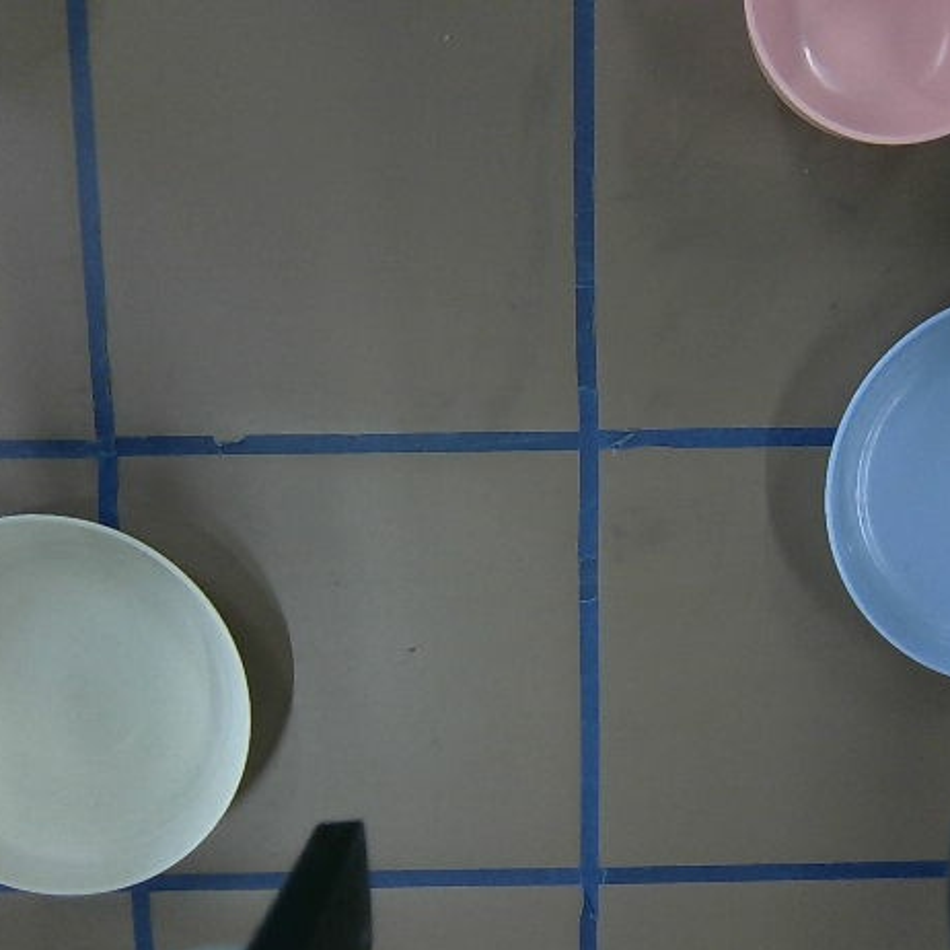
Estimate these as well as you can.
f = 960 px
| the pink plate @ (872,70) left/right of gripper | right |
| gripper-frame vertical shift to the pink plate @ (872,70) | 22.7 centimetres up |
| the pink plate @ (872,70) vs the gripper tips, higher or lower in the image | higher |
